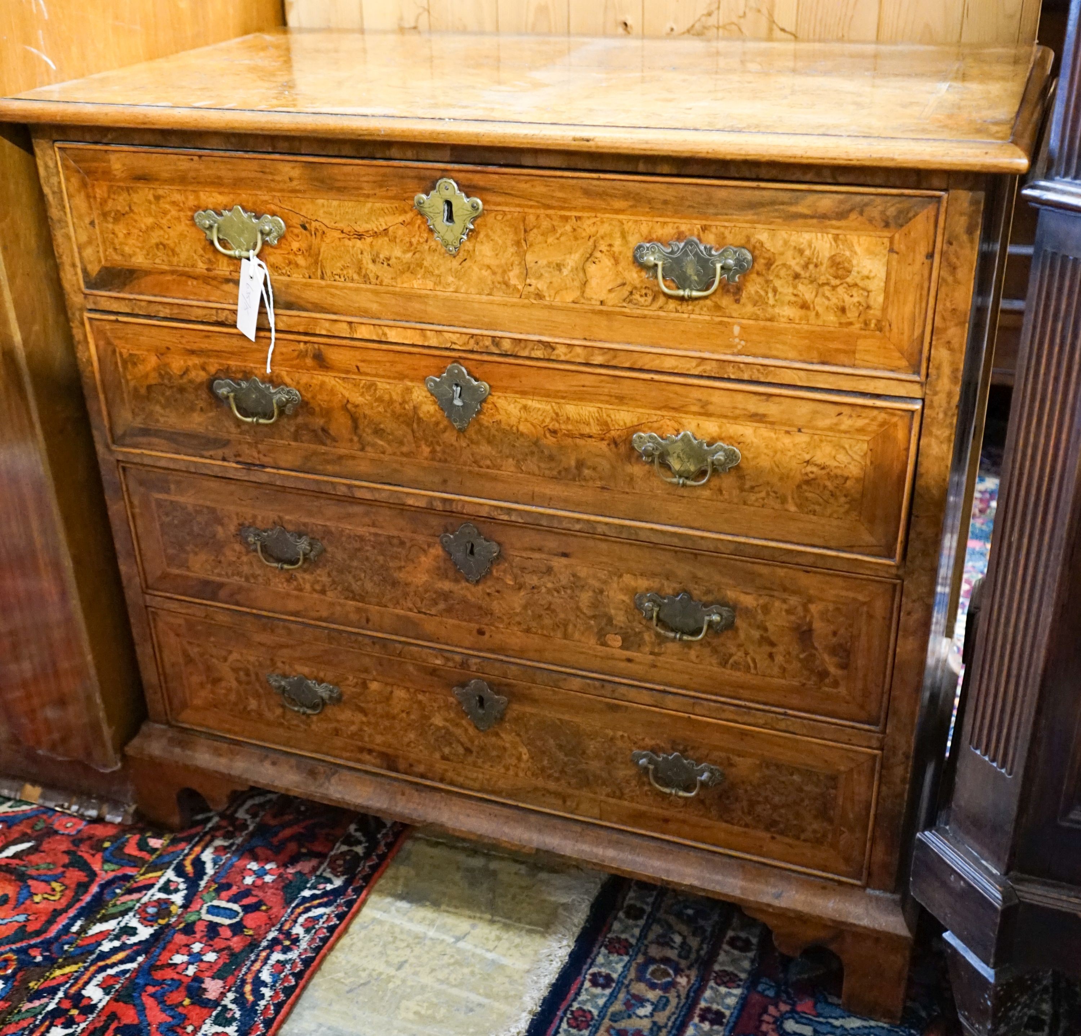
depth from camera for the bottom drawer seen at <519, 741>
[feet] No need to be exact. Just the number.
7
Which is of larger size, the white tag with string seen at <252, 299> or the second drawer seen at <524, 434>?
second drawer
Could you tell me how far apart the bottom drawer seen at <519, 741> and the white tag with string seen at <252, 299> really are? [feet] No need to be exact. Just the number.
2
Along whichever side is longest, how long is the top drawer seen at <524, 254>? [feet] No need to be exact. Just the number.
3
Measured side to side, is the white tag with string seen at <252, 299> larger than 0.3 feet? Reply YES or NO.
NO
